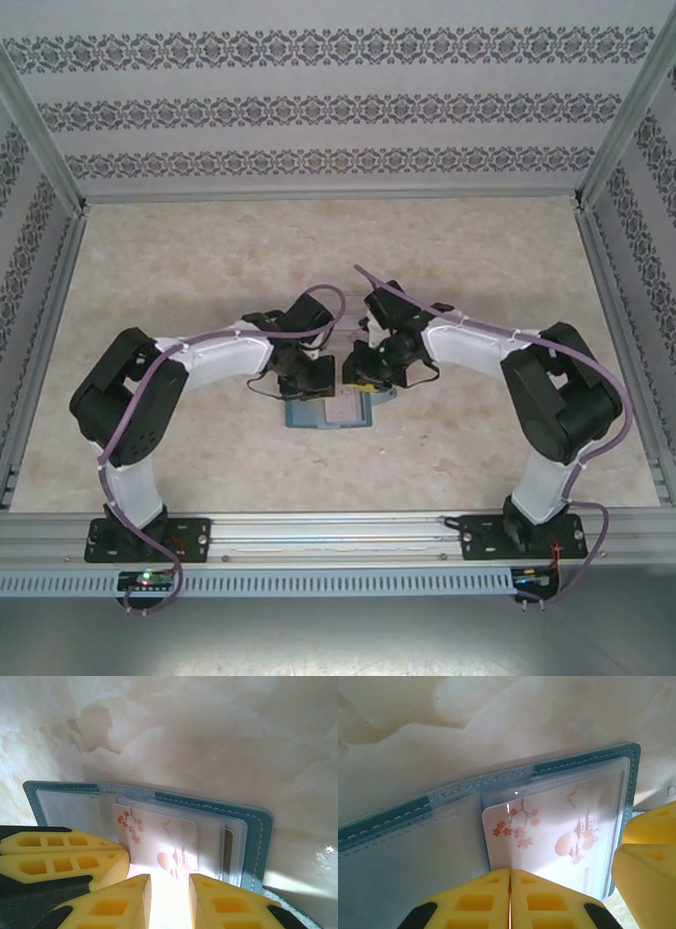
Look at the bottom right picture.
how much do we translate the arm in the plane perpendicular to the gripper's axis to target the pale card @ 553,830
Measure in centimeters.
Right by 1.8 centimeters, up by 1.6 centimeters.
